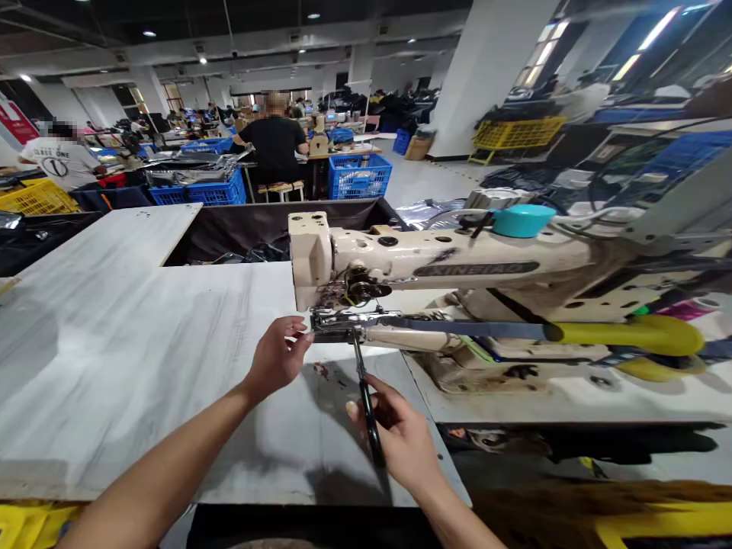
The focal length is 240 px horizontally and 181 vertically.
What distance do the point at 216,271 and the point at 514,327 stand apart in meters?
0.76

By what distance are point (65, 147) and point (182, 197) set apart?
1.08 metres

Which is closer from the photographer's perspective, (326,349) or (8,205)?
(326,349)

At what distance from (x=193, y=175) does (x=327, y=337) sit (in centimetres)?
176.5

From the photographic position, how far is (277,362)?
305mm

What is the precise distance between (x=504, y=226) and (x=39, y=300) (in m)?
1.17

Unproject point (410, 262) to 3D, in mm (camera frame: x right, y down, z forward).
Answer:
(42, -17, 280)

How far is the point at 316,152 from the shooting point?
2158mm

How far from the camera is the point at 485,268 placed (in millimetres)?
310

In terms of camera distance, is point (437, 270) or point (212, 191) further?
point (212, 191)

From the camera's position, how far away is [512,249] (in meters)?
0.31

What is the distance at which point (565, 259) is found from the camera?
324 millimetres

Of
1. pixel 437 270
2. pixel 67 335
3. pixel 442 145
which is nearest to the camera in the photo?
pixel 437 270

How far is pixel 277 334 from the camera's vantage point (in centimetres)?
32.7

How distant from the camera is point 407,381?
0.54 metres

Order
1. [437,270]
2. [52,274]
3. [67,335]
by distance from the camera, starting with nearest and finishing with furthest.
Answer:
[437,270], [67,335], [52,274]

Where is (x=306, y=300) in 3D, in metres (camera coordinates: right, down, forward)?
(-0.079, 0.047, 0.316)

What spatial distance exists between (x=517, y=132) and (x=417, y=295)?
183.99 inches

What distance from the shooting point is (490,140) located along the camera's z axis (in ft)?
14.21

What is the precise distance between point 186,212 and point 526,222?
1.49m

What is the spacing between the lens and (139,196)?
1339 millimetres

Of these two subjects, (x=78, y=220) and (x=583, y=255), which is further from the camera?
(x=78, y=220)

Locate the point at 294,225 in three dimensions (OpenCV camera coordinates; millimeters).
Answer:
(-73, -69, 239)
